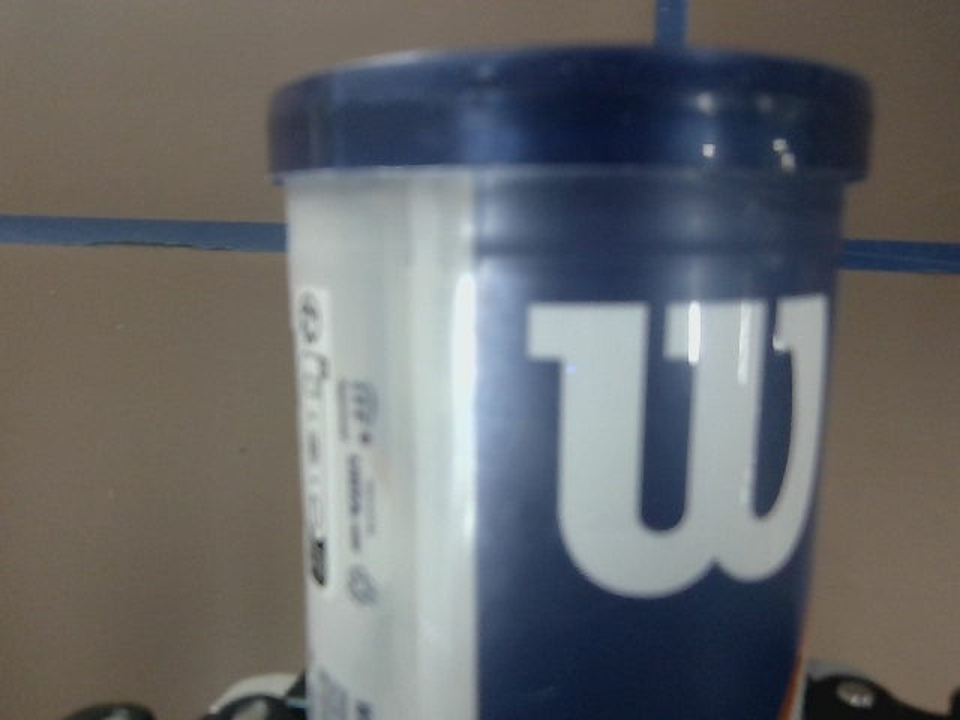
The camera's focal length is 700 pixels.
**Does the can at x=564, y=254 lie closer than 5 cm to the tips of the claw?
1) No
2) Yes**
1) No

